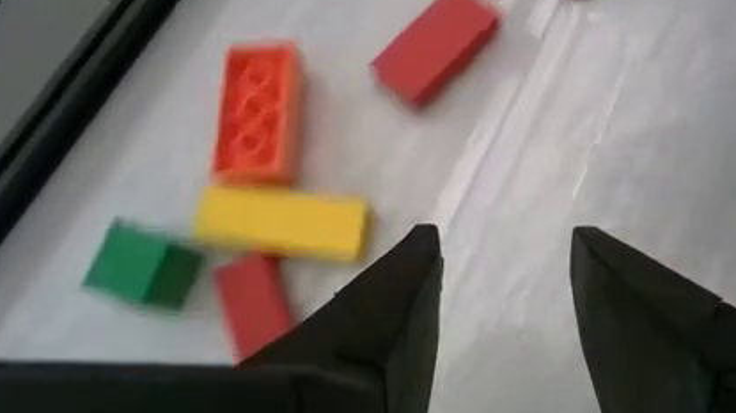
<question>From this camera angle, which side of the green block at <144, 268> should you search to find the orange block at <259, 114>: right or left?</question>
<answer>right</answer>
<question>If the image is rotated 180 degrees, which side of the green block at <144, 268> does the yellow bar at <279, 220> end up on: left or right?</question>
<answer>left</answer>
